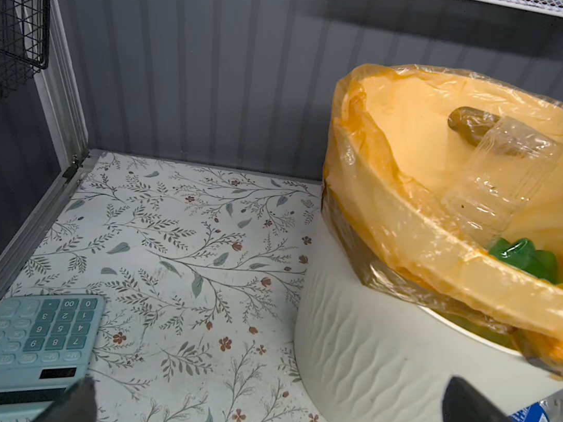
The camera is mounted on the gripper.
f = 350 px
The distance from the camera to point column 132, row 109 exceeds that to point column 553, row 353 by 43 centimetres.
Of the two, point column 129, row 234 and the calculator @ column 33, row 351, the farther is point column 129, row 234.
Weighing point column 454, row 259 against point column 209, row 157 for camera distance, the nearer is point column 454, row 259.
Measured from the camera, point column 75, row 43 is 55 centimetres away.
From the lens, point column 304, row 220 is about 61 centimetres away.
